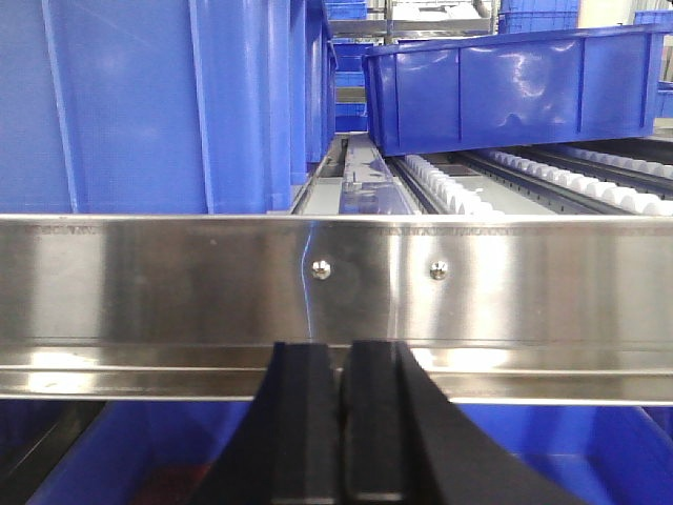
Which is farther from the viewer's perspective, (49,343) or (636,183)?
(636,183)

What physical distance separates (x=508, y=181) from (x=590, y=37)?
0.865ft

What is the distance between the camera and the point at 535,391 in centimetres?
25.8

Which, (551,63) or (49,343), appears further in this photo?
(551,63)

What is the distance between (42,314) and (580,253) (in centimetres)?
26.9

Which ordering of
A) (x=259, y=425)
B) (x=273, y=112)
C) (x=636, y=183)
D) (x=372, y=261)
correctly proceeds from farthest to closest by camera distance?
(x=636, y=183), (x=273, y=112), (x=372, y=261), (x=259, y=425)

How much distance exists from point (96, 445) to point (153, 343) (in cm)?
57.5

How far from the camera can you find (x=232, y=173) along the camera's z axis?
278 millimetres

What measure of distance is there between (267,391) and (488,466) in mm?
41

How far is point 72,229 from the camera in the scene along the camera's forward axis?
254 mm

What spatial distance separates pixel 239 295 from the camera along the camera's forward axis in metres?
0.252

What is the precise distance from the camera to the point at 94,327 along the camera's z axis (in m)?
0.264

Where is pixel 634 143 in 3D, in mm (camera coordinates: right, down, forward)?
(475, -145, 834)

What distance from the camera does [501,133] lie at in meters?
0.839

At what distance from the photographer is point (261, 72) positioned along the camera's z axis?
0.273 meters

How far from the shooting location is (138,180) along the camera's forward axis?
0.908ft

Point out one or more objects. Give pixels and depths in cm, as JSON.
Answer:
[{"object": "tilted blue bin", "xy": [515, 89], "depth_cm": 81.7}]

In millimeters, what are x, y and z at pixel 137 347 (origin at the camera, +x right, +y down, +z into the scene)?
(-101, 57, 264)
